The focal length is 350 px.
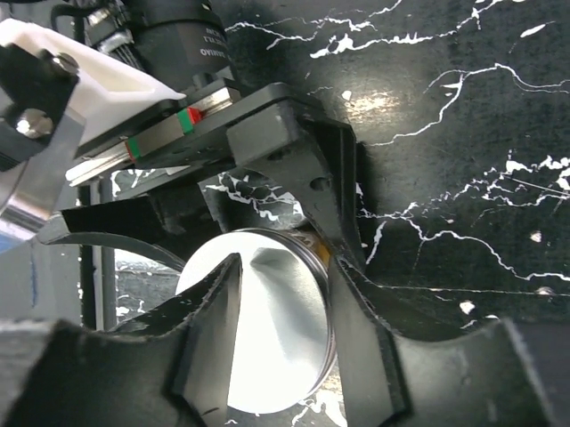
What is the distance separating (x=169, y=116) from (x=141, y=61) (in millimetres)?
42

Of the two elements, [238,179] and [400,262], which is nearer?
[400,262]

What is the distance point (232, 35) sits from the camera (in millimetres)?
239

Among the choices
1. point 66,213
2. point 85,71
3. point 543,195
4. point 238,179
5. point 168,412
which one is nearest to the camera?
point 168,412

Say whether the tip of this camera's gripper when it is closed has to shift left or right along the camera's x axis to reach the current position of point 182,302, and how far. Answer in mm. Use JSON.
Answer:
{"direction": "left", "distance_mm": 27}

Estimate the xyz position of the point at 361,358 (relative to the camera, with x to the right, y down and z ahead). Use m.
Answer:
(0.016, 0.032, 0.078)

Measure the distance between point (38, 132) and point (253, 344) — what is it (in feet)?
0.387

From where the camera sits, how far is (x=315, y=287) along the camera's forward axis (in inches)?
5.63

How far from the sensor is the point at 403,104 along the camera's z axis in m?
0.195

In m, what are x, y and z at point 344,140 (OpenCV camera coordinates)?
(0.028, -0.039, 0.175)

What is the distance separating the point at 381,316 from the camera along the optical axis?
8.2 centimetres

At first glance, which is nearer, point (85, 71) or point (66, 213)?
point (85, 71)

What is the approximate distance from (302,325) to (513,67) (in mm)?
165

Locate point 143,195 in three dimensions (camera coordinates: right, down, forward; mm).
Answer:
(-76, -12, 183)

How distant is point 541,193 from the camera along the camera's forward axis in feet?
0.560

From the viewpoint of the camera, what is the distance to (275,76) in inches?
8.91

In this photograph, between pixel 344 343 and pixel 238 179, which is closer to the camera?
pixel 344 343

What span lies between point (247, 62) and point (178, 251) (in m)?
0.135

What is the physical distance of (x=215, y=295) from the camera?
0.098m

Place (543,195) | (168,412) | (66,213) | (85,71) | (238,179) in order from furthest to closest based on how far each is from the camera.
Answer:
1. (238,179)
2. (543,195)
3. (66,213)
4. (85,71)
5. (168,412)

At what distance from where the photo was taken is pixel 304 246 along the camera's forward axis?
0.156 meters

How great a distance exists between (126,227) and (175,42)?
0.085 meters

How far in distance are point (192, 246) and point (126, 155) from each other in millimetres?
80

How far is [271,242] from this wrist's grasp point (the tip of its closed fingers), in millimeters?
11

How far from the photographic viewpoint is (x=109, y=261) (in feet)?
0.951

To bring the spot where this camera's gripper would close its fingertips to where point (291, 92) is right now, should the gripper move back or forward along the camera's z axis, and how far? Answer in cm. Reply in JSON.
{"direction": "back", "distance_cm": 4.3}

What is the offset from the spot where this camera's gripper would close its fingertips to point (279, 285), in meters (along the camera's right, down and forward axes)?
(-0.002, 0.010, 0.001)
